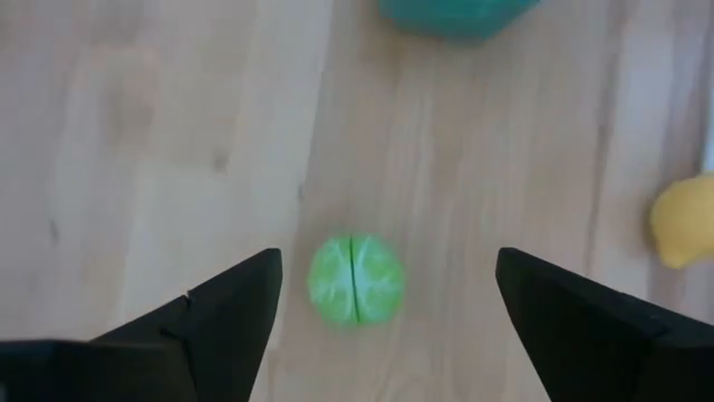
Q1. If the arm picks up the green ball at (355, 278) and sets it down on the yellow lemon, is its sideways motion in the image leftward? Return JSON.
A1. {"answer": "no"}

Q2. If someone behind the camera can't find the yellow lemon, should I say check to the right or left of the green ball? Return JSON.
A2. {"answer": "right"}

